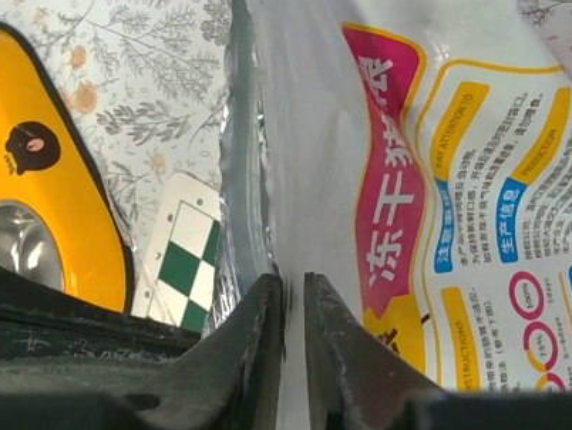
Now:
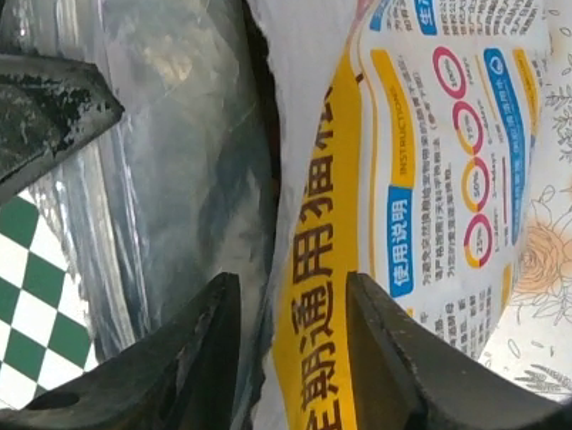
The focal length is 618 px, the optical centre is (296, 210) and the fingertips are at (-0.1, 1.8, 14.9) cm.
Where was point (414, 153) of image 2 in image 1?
[479, 376]
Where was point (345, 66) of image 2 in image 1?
[411, 309]
